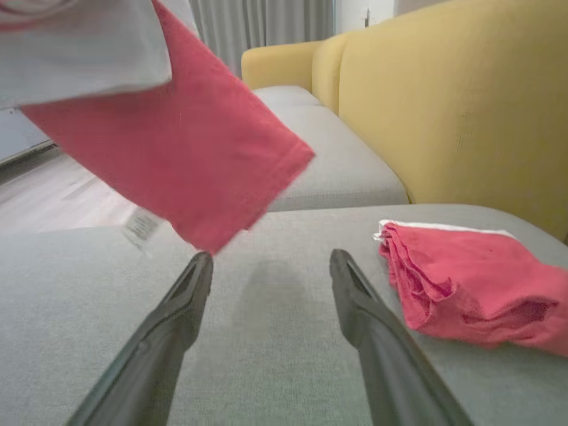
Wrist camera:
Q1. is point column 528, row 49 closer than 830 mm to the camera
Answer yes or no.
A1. Yes

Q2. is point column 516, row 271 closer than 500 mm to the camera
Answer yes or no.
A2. Yes

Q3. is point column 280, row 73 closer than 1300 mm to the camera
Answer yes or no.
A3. No

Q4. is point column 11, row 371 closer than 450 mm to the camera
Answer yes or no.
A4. Yes

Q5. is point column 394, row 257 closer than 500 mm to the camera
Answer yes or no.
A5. Yes

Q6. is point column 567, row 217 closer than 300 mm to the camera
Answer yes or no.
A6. No

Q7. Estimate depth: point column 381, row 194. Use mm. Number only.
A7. 630

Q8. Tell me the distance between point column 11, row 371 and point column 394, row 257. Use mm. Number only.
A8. 357

